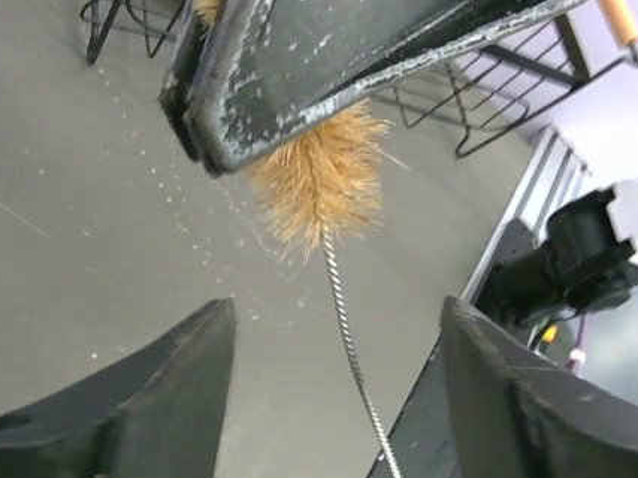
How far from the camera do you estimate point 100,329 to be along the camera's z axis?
351 millimetres

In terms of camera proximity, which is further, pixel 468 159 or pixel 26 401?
pixel 468 159

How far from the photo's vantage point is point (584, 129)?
2.515 feet

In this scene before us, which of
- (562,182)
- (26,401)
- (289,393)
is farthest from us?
(562,182)

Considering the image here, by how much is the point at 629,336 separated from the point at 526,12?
0.672 meters

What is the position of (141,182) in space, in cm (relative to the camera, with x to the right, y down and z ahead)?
(-12.3, -3.9, 40.7)

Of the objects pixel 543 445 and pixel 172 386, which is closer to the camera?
pixel 543 445

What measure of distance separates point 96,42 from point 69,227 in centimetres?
13.5

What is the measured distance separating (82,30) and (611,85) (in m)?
0.613

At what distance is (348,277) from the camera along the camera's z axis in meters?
0.476

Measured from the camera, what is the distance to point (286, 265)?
0.445 m

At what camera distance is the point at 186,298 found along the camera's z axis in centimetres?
39.0

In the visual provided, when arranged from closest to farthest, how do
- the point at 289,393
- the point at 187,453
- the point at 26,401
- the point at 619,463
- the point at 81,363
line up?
the point at 619,463, the point at 187,453, the point at 26,401, the point at 81,363, the point at 289,393

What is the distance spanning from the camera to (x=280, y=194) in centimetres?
11.2

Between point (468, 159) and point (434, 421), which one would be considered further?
point (468, 159)

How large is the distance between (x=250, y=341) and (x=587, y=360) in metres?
0.392

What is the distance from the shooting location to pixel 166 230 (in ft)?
1.320

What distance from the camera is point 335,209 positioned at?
0.113m

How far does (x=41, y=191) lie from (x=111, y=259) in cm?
5.9

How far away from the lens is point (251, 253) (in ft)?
1.422

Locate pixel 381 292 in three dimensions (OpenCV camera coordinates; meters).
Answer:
(0.053, 0.044, 0.489)

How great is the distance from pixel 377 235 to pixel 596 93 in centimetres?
41.5

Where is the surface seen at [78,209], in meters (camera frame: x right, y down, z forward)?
(-0.153, -0.019, 0.374)
